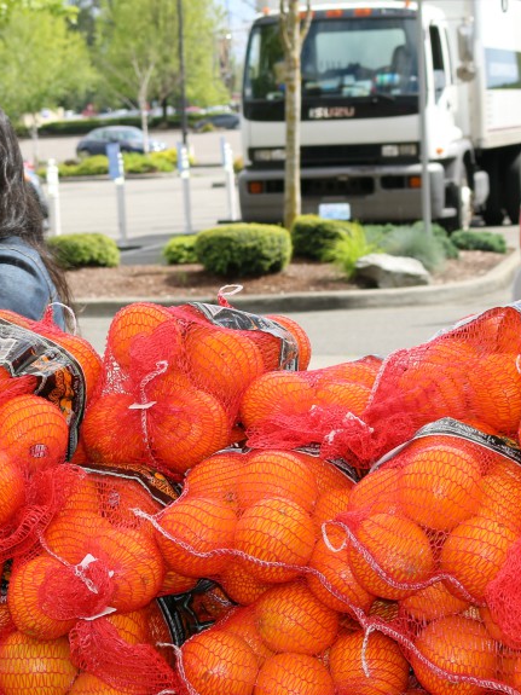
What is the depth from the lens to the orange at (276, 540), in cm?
182.2
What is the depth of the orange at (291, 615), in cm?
185.6
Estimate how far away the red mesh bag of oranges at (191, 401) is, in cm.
206.4
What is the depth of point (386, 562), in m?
1.760
